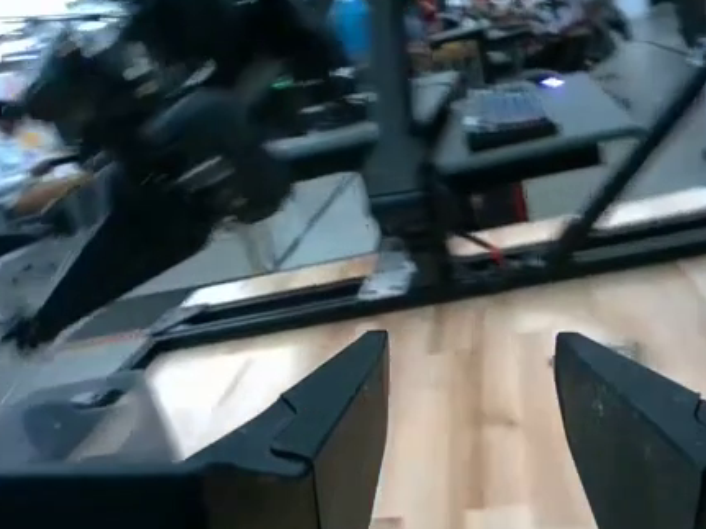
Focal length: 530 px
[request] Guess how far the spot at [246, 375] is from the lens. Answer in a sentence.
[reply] Its depth is about 59.0cm.
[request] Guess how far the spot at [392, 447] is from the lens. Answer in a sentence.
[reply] Its depth is about 41.5cm.
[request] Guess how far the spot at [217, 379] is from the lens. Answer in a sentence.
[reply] Its depth is about 60.3cm.
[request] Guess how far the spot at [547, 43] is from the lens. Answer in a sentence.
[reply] Its depth is about 354.2cm.
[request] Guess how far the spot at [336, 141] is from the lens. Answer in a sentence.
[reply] Its depth is about 91.3cm.
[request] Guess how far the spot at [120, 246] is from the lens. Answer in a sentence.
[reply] Its depth is about 27.0cm.
